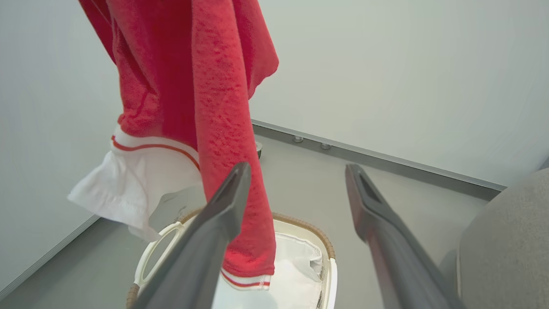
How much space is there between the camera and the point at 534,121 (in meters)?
0.458

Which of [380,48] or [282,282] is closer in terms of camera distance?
[282,282]

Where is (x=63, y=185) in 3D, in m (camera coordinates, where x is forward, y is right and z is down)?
(0.487, -0.420, 0.061)

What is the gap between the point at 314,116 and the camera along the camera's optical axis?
0.719 meters

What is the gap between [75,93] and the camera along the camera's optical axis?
0.460 m

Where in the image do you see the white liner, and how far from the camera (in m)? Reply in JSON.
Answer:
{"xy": [289, 288], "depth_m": 0.451}

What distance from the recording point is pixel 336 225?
0.602 meters

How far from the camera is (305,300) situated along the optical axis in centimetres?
43.4

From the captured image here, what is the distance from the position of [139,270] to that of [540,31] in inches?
32.02

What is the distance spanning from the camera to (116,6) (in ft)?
0.399

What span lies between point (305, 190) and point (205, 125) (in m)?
0.586

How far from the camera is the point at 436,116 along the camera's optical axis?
1.813 ft

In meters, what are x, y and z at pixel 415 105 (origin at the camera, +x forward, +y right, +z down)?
(0.561, 0.346, -0.120)

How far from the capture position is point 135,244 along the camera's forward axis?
0.595 metres

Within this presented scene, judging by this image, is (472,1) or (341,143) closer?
(472,1)

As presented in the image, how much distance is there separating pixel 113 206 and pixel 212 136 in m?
0.103

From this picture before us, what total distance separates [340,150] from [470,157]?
370 mm

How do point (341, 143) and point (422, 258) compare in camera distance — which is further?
point (341, 143)
